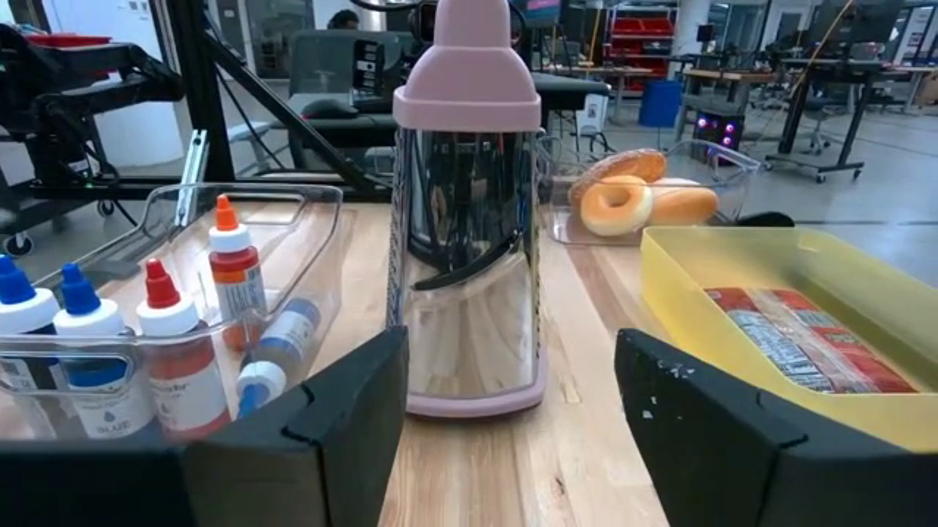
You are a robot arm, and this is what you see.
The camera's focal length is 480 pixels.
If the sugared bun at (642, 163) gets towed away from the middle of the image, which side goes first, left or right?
right
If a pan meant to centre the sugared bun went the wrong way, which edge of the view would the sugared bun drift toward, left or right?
right
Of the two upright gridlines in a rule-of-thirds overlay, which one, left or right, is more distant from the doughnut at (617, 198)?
left
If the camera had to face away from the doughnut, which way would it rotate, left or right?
left
